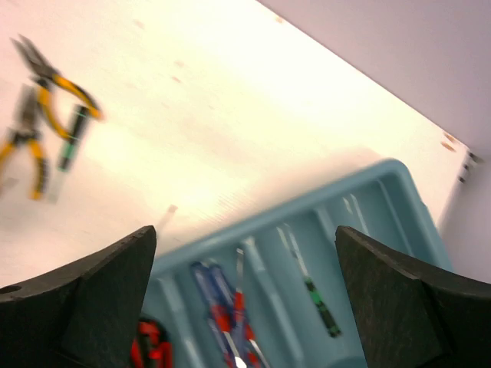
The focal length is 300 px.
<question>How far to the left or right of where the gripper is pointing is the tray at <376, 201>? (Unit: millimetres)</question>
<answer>right by 205</answer>
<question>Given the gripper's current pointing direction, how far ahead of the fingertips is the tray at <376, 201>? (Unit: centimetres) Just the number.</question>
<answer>21.7</answer>
